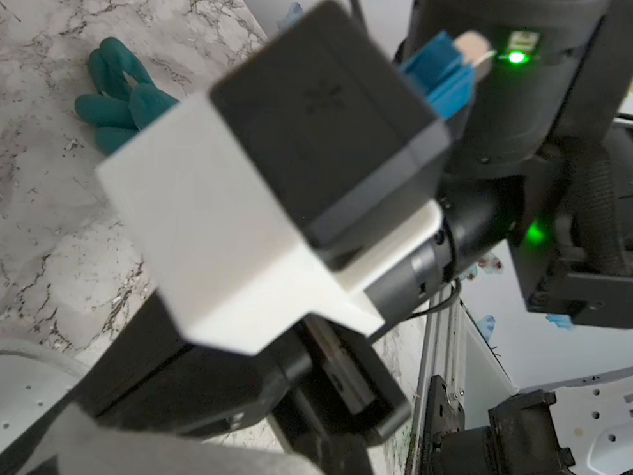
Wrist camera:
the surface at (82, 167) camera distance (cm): 28.6
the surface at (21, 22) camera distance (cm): 28.8
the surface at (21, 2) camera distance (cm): 29.4
